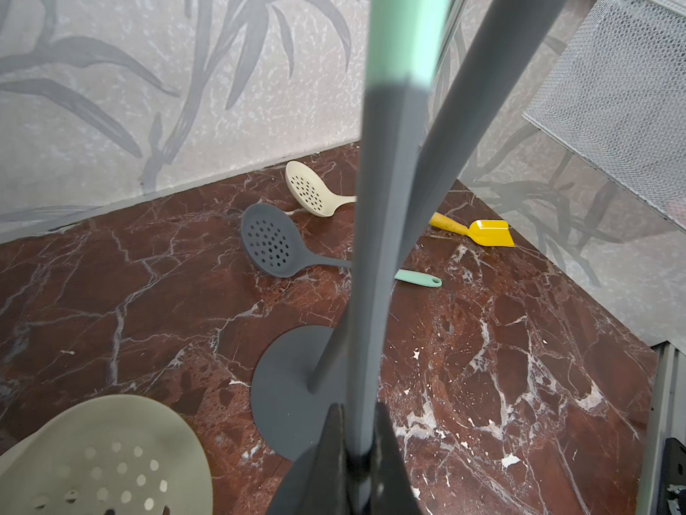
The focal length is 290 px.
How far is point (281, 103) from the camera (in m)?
0.501
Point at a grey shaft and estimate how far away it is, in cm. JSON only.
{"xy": [517, 24], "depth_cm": 8.1}
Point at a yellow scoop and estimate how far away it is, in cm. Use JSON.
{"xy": [488, 233], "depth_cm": 57.4}
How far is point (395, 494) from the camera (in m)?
0.061
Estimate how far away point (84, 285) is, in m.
0.325
